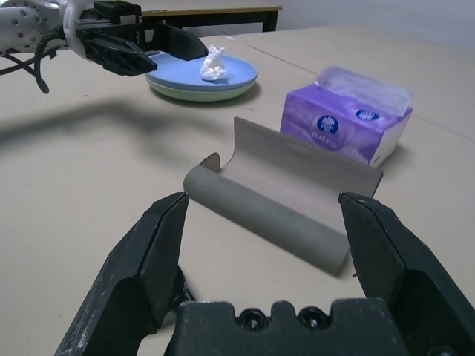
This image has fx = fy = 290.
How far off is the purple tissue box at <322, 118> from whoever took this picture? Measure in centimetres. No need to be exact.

32cm

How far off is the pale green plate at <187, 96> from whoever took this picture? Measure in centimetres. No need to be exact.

43cm

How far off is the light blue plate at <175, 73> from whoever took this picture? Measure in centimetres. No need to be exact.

52cm

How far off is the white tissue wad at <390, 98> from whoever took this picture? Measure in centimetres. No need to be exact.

32cm

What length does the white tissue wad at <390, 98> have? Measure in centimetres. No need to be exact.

11cm

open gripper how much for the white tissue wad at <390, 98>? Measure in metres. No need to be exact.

0.03m

